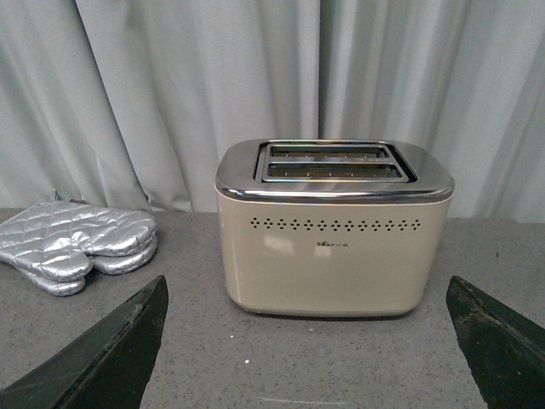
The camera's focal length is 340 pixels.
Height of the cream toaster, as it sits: 0.180 meters
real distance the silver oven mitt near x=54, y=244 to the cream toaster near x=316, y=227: 0.395 meters
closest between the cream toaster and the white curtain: the cream toaster
